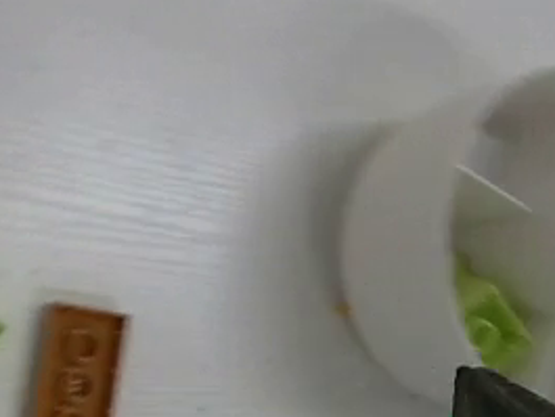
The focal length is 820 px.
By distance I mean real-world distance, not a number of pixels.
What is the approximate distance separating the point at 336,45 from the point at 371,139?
0.049 m

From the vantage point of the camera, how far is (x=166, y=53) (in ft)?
1.207

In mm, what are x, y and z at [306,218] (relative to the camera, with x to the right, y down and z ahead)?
(14, 6, 391)

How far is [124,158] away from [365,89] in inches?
5.19

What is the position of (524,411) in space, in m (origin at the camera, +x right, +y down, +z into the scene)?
(0.035, 0.029, 0.115)

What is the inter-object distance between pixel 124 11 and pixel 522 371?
0.228 m

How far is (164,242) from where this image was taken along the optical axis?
0.356 metres

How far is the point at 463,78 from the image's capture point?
44.8cm

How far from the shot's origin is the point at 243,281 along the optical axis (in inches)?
14.64

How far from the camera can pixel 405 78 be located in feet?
1.409

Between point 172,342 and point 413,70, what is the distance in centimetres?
19.0

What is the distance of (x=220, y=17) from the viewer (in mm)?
383

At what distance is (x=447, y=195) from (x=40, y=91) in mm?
169

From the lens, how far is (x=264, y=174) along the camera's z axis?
15.10 inches

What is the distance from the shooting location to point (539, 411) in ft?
0.379

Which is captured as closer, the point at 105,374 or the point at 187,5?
the point at 105,374

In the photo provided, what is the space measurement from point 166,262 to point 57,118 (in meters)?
0.076

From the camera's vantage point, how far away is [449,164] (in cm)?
32.6

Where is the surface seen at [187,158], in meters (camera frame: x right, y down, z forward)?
(-0.040, -0.022, 0.366)

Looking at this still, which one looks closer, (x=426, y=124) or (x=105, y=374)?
(x=105, y=374)
